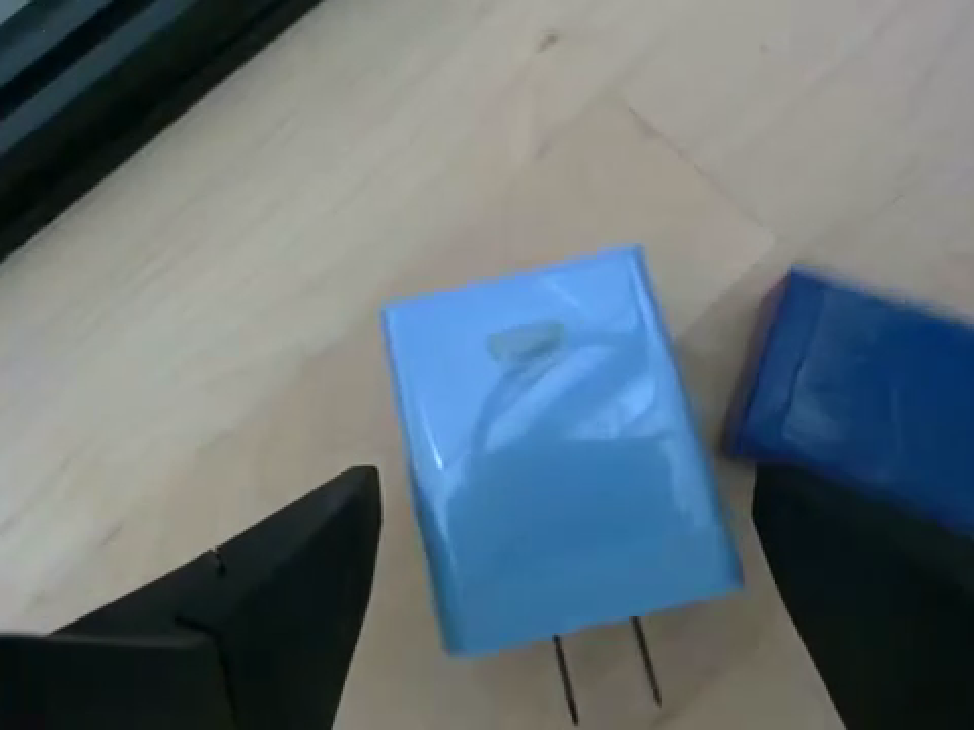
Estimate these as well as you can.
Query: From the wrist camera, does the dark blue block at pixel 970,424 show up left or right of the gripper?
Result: Right.
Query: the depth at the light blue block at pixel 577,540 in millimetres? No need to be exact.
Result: 92 mm.
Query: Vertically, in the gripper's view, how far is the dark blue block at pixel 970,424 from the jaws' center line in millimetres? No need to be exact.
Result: 13 mm up.
